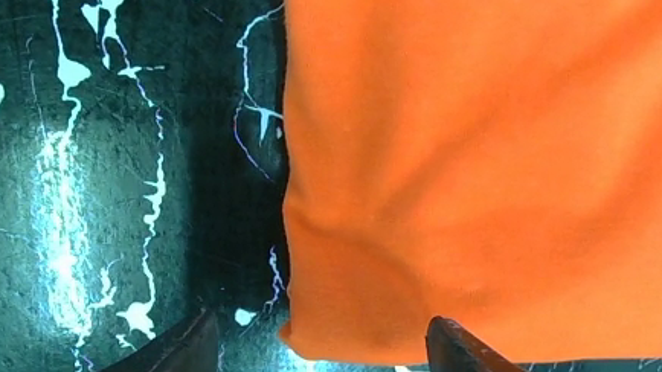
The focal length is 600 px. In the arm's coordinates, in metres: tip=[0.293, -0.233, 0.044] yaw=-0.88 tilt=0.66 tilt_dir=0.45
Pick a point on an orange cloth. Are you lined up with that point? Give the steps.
Orange cloth: pixel (549, 96)
Where the gripper would land if it went straight down: (313, 317)
Gap right in the image ≈ 0.063 m
Gap up in the image ≈ 0.060 m
Image right, in the arm's axes = (cos(yaw), sin(yaw)) = (cos(-0.88), sin(-0.88)) = (0.637, -0.771)
Image up, in the arm's axes = (-sin(yaw), cos(yaw)) = (0.771, 0.637)
Move = gap right * image right + gap up * image up = 0.063 * (0.637, -0.771) + 0.060 * (0.771, 0.637) = (0.086, -0.010) m
New position = tip + move = (0.293, -0.233) + (0.086, -0.010) = (0.379, -0.243) m
Distance to move = sqrt(0.086^2 + (-0.010)^2) = 0.087 m
Lined up (within 0.02 m)? 0.087 >= 0.02, so no
